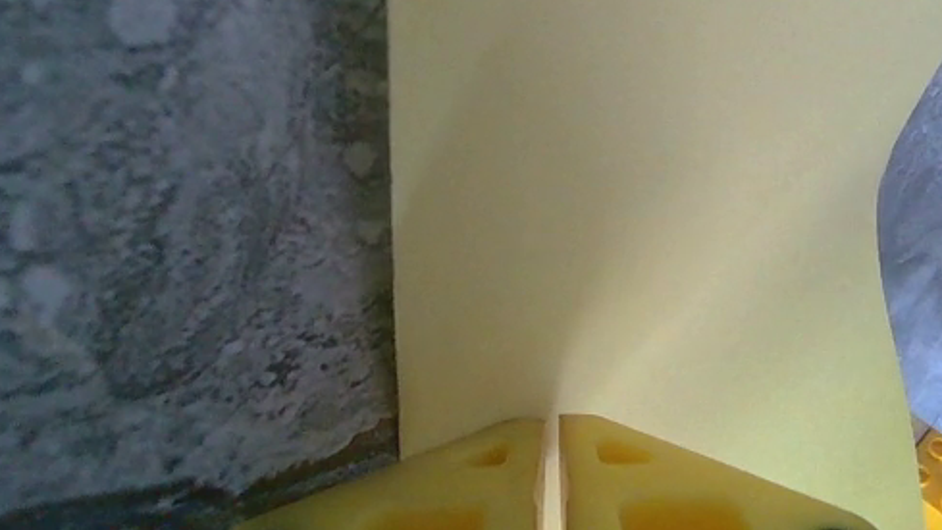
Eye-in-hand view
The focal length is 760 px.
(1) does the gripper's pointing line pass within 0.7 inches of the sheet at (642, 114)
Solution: nope
